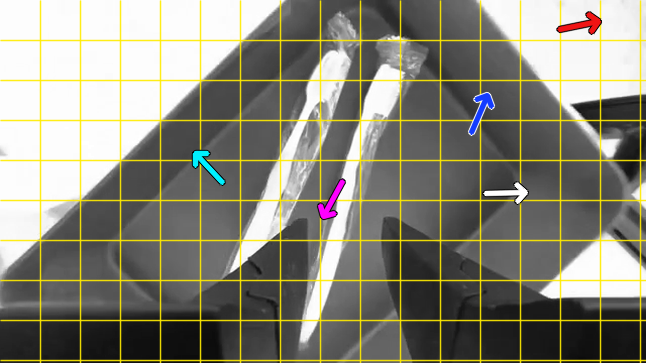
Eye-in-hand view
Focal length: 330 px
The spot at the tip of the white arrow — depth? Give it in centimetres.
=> 22.0 centimeters
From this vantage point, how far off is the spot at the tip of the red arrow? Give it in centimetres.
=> 21.8 centimeters
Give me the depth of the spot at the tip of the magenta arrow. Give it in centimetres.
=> 21.4 centimeters
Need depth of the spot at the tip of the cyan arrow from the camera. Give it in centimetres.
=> 20.3 centimeters
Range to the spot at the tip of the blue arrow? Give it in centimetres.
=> 19.1 centimeters
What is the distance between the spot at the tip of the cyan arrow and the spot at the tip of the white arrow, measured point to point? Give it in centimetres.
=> 21.7 centimeters
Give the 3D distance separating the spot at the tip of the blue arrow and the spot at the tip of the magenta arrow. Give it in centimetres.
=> 12.2 centimeters
